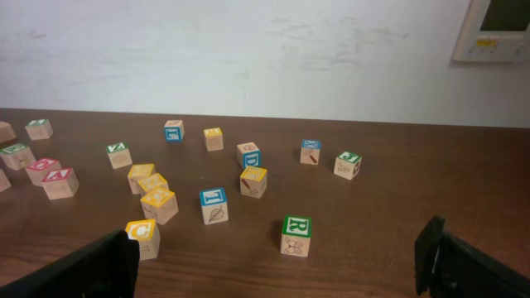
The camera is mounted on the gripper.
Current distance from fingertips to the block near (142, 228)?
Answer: 9.3 in.
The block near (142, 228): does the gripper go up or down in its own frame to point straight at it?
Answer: Down.
